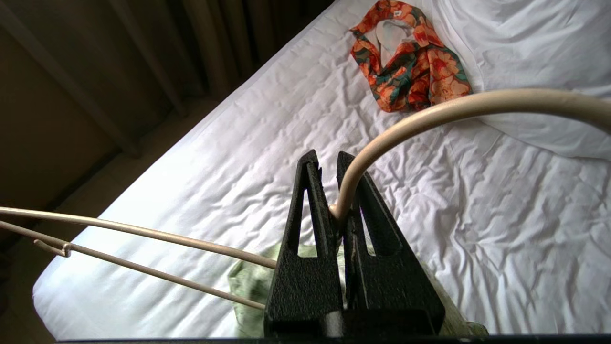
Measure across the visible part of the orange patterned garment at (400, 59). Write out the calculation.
True size ≈ 21.8 cm
Edges: (367, 78), (439, 39)
Size in the image = sqrt((439 - 367)^2 + (78 - 39)^2) = 82 px
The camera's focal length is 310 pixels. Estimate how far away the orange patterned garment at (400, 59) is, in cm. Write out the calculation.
Depth = focal length * true size / size in the image = 310 * 21.8 / 82 = 82.4 cm
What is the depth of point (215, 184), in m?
0.768
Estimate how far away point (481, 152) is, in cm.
79.6
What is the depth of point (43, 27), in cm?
126.1
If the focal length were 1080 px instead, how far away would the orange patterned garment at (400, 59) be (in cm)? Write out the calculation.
Depth = focal length * true size / size in the image = 1080 * 21.8 / 82 = 287.1 cm
